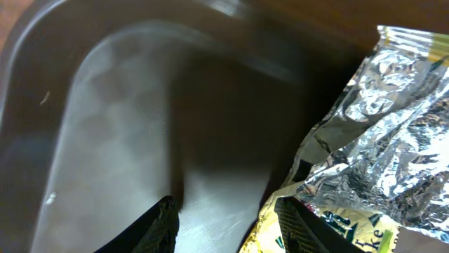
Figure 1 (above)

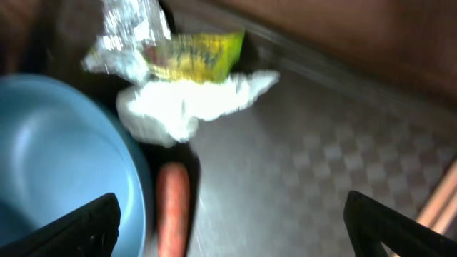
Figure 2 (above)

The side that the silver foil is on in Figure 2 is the left.
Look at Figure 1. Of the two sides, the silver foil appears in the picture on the right.
